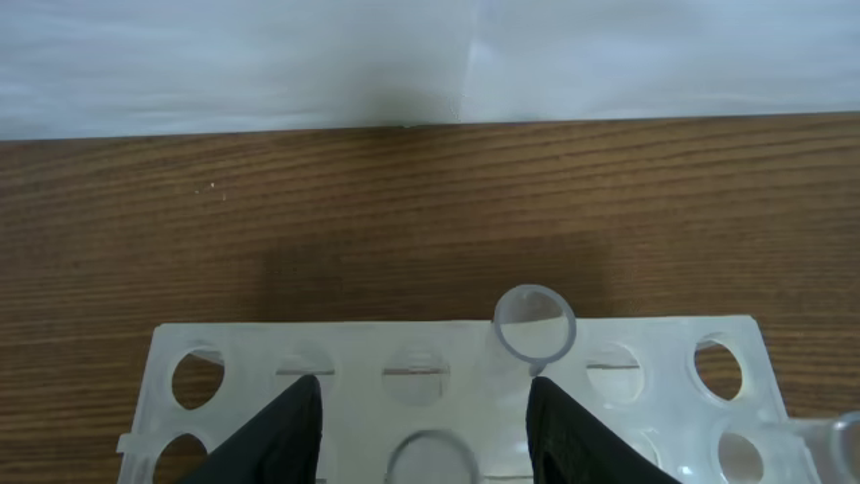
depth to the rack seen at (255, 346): 126mm
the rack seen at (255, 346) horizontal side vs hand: left
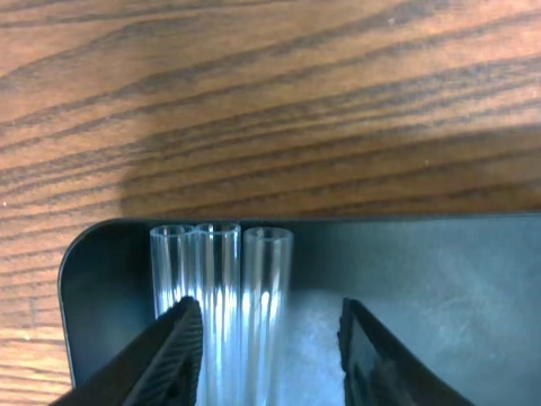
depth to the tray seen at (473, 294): 135mm
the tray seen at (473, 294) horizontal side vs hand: right
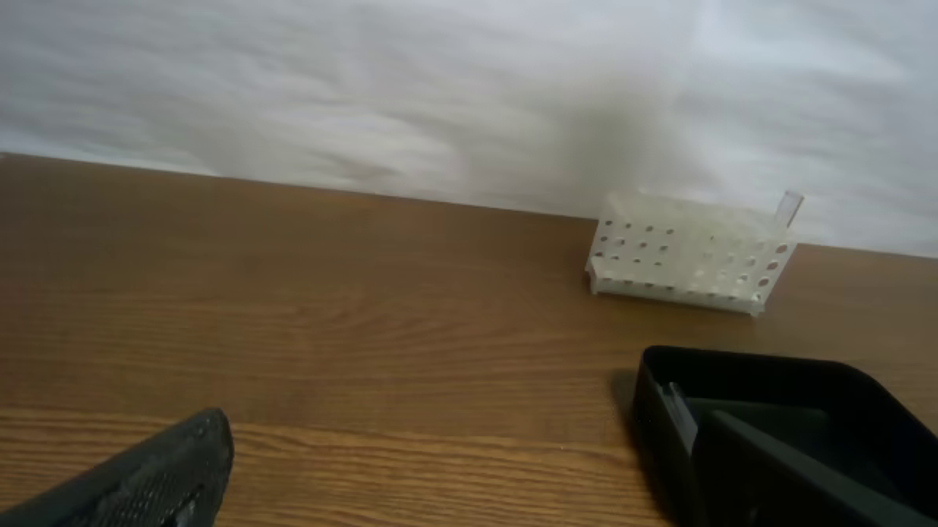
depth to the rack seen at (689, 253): 465mm
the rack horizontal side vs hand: right
